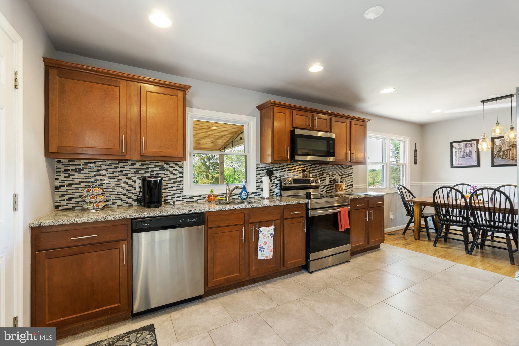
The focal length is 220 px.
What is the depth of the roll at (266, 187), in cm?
296.9
